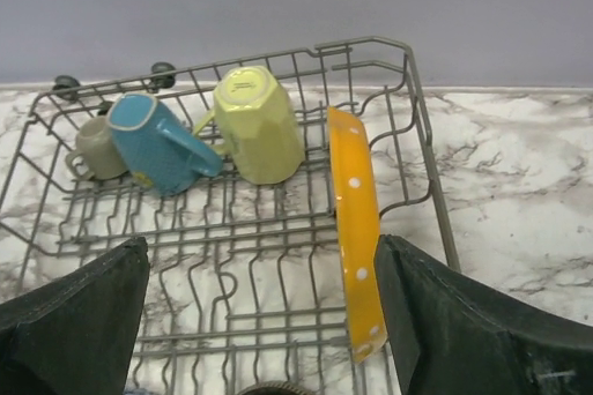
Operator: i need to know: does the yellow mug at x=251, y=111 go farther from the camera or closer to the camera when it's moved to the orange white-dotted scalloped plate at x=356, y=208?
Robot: Closer.
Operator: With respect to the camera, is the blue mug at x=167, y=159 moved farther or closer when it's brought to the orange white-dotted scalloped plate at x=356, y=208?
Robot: Closer.
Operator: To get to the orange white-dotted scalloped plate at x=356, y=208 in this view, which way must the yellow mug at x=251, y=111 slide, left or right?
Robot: Right.
